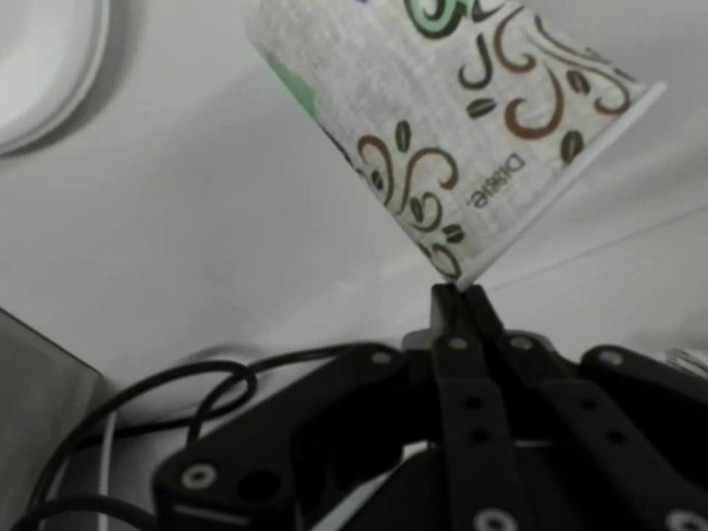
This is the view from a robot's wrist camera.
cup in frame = true
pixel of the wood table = not in the image
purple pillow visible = false
